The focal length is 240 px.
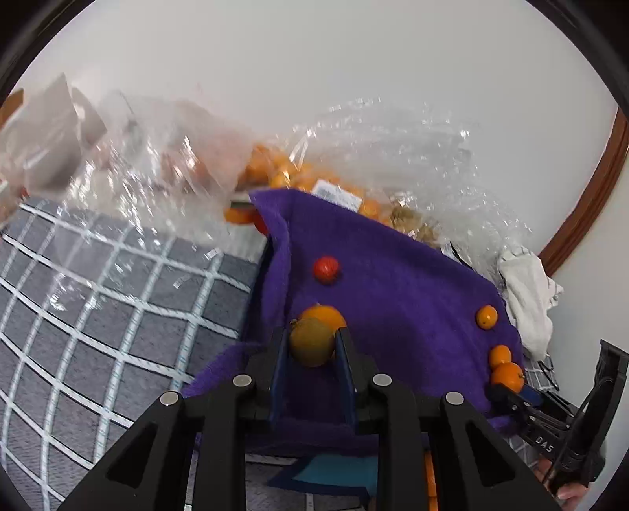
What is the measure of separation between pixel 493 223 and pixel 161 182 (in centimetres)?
48.1

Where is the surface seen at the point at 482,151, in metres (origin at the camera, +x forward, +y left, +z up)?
(0.304, -0.300, 0.212)

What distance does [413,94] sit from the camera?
0.258m

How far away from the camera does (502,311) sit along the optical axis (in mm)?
263

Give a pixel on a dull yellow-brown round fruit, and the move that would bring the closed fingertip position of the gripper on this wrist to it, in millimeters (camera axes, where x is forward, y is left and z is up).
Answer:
[311, 343], offset (-20, -1, 2)

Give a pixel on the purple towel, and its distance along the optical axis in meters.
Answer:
[393,283], 0.245 meters

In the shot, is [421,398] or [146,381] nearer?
[421,398]

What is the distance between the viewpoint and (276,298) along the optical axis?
15.6cm

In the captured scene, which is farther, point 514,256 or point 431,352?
point 514,256

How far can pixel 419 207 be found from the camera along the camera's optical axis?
1.034 feet

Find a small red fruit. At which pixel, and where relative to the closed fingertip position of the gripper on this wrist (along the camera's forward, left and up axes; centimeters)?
(326,269), offset (6.3, -1.3, 3.7)

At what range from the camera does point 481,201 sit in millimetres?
312

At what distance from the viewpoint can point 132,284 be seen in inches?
5.46

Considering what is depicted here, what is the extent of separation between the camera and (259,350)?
0.396 ft

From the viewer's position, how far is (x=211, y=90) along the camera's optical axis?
256 millimetres

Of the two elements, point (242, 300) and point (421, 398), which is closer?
point (421, 398)

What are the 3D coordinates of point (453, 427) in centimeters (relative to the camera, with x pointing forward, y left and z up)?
(5.2, -4.2, -4.6)

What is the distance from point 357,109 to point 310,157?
8.9 centimetres

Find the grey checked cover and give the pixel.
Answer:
[98, 315]

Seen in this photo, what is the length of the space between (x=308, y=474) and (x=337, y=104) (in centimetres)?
39.8

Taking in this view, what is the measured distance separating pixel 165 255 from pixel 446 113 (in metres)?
0.412
